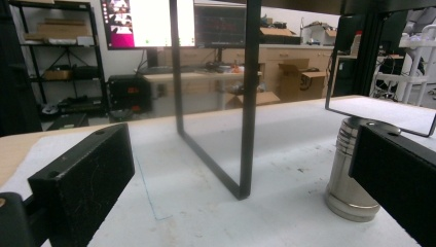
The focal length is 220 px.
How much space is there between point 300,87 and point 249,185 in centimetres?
271.3

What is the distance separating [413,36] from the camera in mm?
2076

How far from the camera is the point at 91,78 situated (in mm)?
2487

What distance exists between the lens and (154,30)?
1.512 metres

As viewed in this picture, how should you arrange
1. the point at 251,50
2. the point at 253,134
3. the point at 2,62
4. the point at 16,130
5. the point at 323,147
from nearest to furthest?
the point at 251,50
the point at 253,134
the point at 323,147
the point at 2,62
the point at 16,130

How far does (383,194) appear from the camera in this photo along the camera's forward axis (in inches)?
2.99

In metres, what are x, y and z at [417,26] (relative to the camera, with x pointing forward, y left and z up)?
(2.191, -1.967, 0.964)

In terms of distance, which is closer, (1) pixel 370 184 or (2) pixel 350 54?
(1) pixel 370 184

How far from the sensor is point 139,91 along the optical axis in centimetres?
255.8

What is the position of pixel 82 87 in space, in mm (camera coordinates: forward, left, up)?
(2736, 1672, 445)

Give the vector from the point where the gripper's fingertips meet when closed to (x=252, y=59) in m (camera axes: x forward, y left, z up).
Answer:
(0.054, -0.016, 0.056)

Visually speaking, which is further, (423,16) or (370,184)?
(423,16)

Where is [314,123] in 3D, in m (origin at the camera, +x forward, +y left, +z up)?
(0.428, -0.184, 0.002)

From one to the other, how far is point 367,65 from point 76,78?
2.687 metres

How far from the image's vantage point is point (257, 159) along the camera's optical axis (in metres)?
0.287

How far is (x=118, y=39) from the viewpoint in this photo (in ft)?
4.716

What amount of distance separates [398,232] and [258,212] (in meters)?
0.110

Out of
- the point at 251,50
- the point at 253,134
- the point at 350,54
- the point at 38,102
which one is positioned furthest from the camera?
the point at 38,102

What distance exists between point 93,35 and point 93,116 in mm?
882

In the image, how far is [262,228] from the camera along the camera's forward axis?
179 mm

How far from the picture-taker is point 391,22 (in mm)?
1909

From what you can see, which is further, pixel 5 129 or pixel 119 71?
pixel 119 71

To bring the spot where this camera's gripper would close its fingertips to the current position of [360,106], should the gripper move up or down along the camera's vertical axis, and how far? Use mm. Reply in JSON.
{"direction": "up", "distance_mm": 51}

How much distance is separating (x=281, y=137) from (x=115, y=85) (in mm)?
2487

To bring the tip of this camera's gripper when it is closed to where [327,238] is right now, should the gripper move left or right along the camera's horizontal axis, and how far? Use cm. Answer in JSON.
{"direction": "right", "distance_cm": 7.4}

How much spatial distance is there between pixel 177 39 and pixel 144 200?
21.8 cm

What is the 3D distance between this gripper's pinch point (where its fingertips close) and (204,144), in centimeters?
20.4
